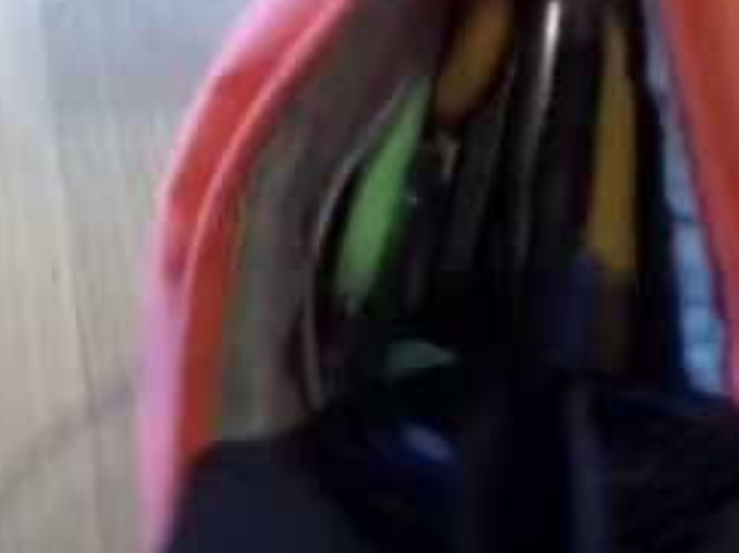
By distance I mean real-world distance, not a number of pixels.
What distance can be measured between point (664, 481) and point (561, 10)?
10.5 centimetres

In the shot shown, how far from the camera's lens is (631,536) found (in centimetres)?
13.0

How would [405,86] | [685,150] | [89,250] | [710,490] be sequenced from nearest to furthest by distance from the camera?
[710,490] → [685,150] → [405,86] → [89,250]

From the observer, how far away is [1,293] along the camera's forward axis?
0.851 feet

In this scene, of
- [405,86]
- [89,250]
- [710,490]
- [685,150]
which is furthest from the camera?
[89,250]

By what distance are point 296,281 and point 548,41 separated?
2.59 inches

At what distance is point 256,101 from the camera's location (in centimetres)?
19.2

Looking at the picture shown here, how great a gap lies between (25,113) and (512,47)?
0.112 metres

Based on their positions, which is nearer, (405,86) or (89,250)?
(405,86)

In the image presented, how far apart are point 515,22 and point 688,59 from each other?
0.039m

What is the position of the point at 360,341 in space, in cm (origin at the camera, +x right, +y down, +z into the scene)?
(-0.1, 1.3, 21.6)

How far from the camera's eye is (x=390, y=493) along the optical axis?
0.145 metres

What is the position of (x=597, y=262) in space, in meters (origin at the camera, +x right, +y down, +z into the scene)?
(0.043, -0.003, 0.207)

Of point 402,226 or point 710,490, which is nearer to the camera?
point 710,490

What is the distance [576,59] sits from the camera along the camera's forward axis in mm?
210

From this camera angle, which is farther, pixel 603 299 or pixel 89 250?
pixel 89 250

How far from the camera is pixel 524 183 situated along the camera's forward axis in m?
0.211

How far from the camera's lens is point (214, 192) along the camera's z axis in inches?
7.64

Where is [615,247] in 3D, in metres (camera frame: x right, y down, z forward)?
(0.047, -0.006, 0.208)

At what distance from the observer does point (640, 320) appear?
20.5 centimetres

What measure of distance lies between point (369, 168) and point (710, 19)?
2.74 inches

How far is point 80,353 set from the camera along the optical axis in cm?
25.7

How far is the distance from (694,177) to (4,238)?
6.01 inches
